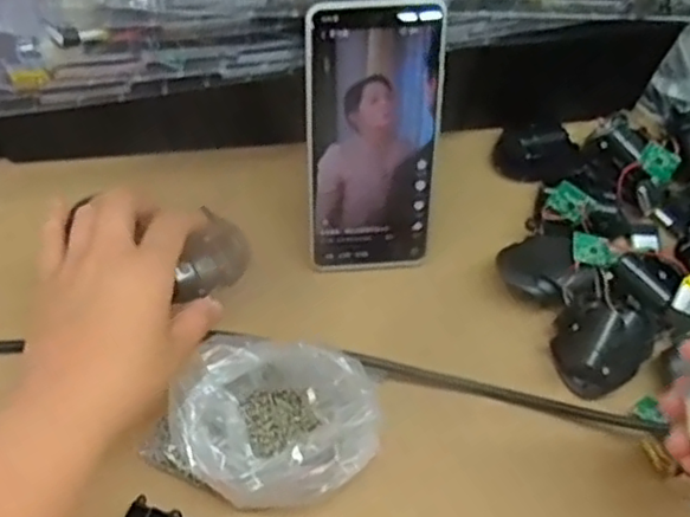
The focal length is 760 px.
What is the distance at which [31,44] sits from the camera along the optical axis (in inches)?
17.24

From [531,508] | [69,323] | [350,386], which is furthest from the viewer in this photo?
[531,508]

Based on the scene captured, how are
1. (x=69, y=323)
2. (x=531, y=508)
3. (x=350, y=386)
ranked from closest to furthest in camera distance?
(x=69, y=323)
(x=350, y=386)
(x=531, y=508)

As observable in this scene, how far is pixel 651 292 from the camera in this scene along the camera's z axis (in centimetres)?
48.9

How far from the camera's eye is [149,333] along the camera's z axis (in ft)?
1.208

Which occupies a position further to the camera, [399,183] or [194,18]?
[399,183]

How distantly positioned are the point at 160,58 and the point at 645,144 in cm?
33.1

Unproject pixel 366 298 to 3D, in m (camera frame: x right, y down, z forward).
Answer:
(0.015, 0.030, 0.560)

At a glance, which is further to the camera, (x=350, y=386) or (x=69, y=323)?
(x=350, y=386)

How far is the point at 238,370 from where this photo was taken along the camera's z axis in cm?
42.7

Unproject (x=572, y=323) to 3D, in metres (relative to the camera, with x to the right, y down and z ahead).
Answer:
(0.136, 0.040, 0.475)

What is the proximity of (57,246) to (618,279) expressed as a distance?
0.341 m

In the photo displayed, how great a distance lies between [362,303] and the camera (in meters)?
0.563

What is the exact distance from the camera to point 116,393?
0.358 m

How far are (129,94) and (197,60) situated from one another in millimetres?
44

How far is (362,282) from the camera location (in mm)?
559

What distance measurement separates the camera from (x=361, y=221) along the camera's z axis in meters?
0.490

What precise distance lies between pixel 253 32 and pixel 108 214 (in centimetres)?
14.9

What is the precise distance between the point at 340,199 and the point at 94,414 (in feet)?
0.678

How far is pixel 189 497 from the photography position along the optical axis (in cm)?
43.3

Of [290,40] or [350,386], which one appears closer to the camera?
[350,386]

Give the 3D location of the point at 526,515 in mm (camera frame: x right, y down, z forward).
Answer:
(105, 150, 451)

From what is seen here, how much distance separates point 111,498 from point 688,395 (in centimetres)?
29.8
